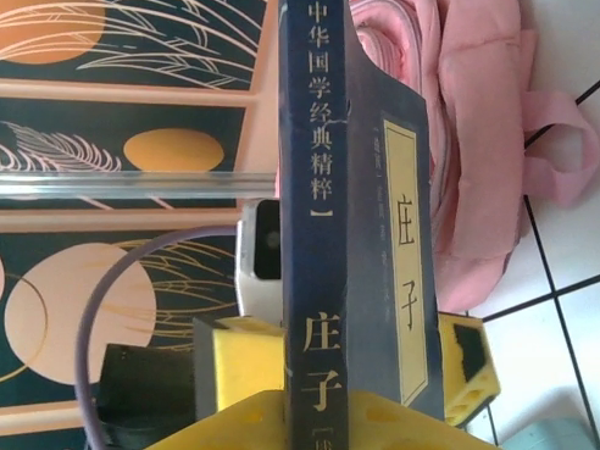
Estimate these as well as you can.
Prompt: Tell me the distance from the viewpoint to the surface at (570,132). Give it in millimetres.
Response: Approx. 285 millimetres

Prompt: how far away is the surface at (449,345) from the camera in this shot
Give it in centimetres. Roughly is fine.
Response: Approx. 20 centimetres

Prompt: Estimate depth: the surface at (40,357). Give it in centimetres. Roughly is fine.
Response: Approx. 81 centimetres

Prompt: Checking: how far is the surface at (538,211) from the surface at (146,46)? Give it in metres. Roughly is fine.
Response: Approx. 0.55 metres

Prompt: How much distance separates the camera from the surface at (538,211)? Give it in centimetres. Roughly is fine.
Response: Approx. 31 centimetres

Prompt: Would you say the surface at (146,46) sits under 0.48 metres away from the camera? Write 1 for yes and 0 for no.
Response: 0

